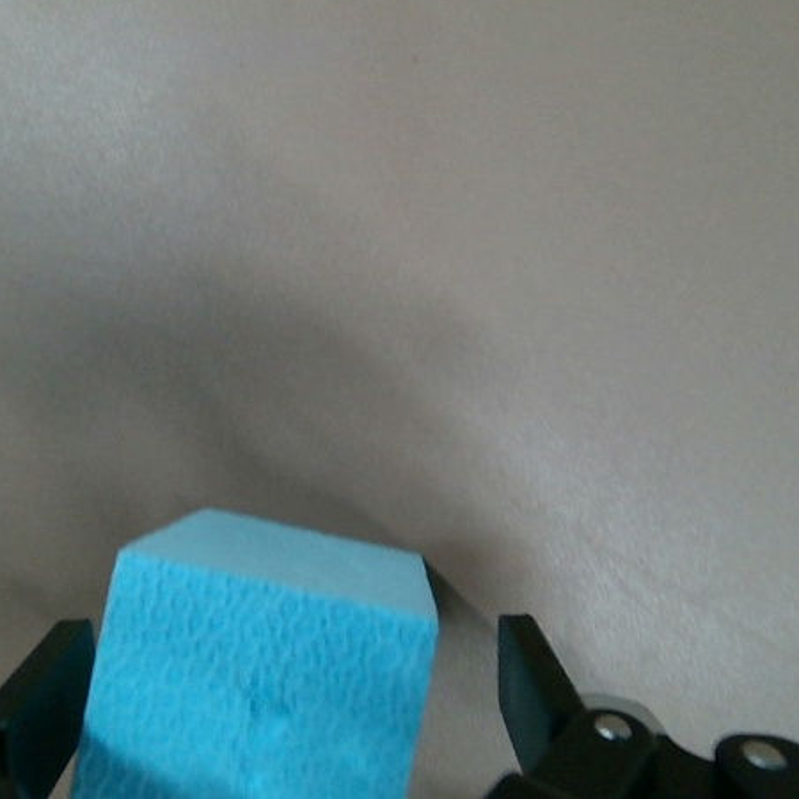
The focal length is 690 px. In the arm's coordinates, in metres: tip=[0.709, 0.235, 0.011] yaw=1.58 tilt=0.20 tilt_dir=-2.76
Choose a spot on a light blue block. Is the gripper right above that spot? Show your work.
Light blue block: pixel (265, 657)
Going straight down, the gripper lands at: (298, 625)
Error right in the picture: about 0.001 m
Error up in the picture: about 0.009 m, ignoring height (the point only appears below the landing spot because of the viewpoint)
Picture right, in the arm's axes = (cos(yaw), sin(yaw)) = (cos(1.58), sin(1.58)) = (-0.009, 1.000)
Picture up, in the arm's axes = (-sin(yaw), cos(yaw)) = (-1.000, -0.009)
Move = error right * picture right + error up * picture up = 0.001 * (-0.009, 1.000) + 0.009 * (-1.000, -0.009) = (-0.009, 0.001) m
Goal = tip + move = (0.709, 0.235) + (-0.009, 0.001) = (0.700, 0.236) m
Length of the move = sqrt((-0.009)^2 + 0.001^2) = 0.009 m
Lined up (within 0.02 m)? 0.009 < 0.02, so yes
